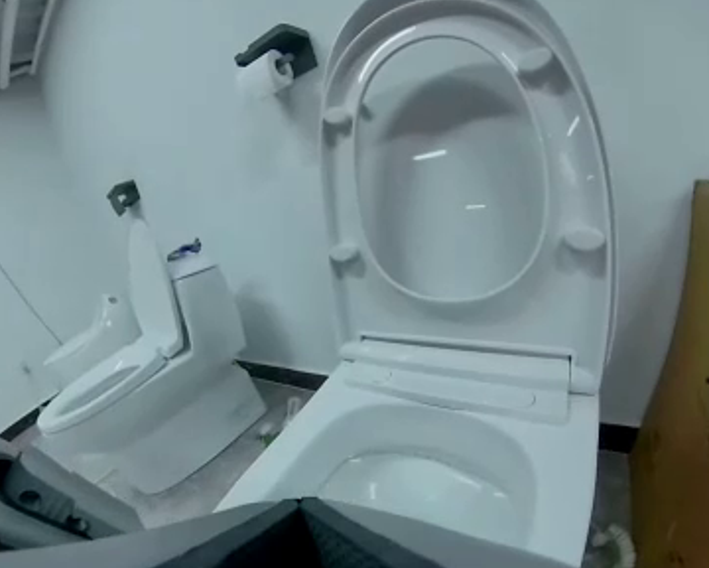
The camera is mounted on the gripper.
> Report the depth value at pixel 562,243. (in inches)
12.3 in.
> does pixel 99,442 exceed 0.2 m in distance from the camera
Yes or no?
Yes.
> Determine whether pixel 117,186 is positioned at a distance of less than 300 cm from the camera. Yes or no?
Yes.
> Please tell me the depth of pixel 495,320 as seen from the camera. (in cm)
37.3 cm.
